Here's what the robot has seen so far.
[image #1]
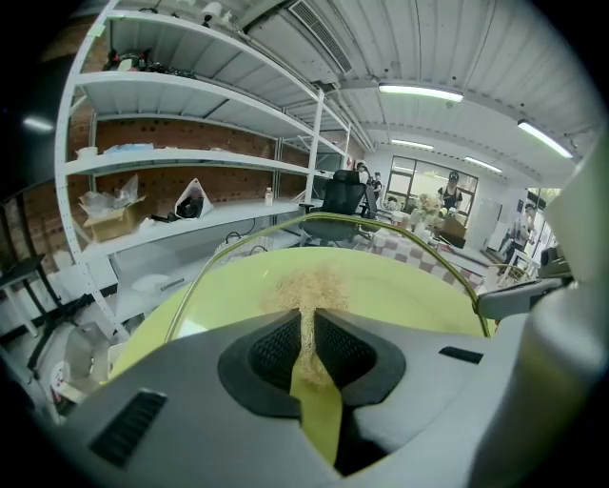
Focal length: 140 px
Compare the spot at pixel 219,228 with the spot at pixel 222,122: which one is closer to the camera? That would be the spot at pixel 222,122.
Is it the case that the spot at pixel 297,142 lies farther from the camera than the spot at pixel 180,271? yes
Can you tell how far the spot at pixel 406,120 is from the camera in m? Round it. That's 2.6 m.
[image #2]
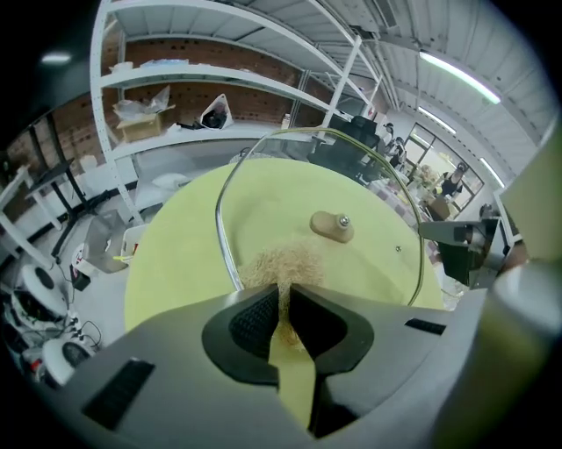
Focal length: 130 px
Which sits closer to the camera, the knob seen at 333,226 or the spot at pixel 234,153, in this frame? The nearer one is the knob seen at 333,226.
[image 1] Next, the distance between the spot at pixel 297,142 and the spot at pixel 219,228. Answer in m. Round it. About 1.6 m, straight-line.
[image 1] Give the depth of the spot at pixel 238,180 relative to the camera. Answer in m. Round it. Roughly 1.6 m from the viewpoint.
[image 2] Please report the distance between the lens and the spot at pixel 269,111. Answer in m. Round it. That's 1.5 m.
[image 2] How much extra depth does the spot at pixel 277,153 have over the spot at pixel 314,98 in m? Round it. 0.9 m.
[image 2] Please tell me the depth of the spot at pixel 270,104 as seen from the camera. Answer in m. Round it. The depth is 1.4 m.
